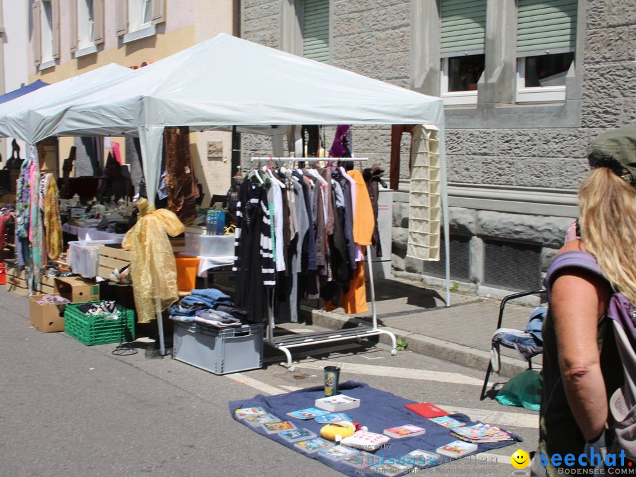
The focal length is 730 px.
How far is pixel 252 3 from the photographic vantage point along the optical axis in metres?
14.6

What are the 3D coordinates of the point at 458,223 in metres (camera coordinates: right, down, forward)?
(1.96, -0.21, 10.32)

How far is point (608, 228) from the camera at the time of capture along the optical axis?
2.24m

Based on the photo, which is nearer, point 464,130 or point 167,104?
point 167,104

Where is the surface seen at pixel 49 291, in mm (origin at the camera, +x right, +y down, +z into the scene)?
(-3720, 738, 10116)

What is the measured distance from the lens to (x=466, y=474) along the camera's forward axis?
15.1ft

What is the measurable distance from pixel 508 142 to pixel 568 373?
807cm

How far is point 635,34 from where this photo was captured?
8.42 m

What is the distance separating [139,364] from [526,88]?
623 cm

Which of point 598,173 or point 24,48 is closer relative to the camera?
point 598,173

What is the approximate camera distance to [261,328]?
7.05m

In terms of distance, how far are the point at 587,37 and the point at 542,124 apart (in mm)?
1168

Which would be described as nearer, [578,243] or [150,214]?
[578,243]

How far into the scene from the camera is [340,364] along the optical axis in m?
7.36

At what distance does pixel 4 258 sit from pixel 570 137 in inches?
367

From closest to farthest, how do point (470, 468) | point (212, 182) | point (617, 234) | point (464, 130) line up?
point (617, 234) < point (470, 468) < point (464, 130) < point (212, 182)

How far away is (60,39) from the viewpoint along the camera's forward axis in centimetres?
2223

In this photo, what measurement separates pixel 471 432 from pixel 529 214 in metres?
4.88

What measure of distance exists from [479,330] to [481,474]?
3658 mm

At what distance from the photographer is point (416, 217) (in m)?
9.22

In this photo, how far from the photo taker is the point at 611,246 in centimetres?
220

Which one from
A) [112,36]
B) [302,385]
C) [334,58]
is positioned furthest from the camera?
[112,36]

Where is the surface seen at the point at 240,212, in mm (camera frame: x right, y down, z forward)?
(-731, -248, 6943)
